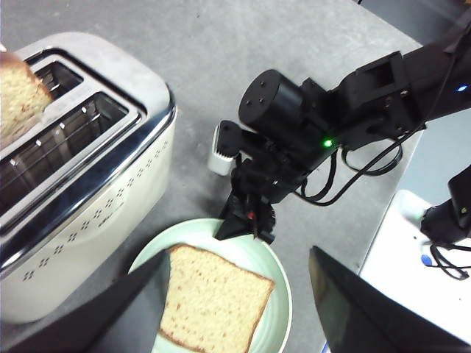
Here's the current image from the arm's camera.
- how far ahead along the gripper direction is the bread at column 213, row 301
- 226 mm
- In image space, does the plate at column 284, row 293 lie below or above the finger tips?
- below
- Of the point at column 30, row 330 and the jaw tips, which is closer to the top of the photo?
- the jaw tips
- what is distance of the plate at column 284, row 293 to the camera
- 436 mm
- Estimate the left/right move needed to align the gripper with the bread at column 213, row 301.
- left: 35 mm
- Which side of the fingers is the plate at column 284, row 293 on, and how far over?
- right: 55 mm
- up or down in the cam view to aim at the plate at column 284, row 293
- down
